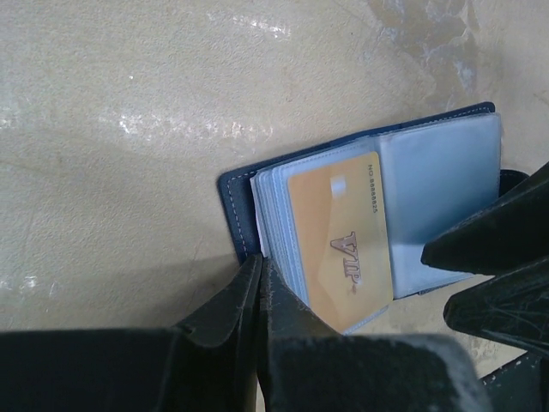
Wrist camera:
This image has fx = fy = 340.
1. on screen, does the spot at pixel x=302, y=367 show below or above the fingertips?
The spot at pixel x=302, y=367 appears below the fingertips in the picture.
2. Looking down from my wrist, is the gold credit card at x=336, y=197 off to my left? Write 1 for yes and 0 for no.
0
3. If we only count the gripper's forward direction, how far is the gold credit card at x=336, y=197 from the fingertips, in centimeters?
Close to 2.7cm.
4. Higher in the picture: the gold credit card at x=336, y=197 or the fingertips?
The gold credit card at x=336, y=197 is higher in the picture.
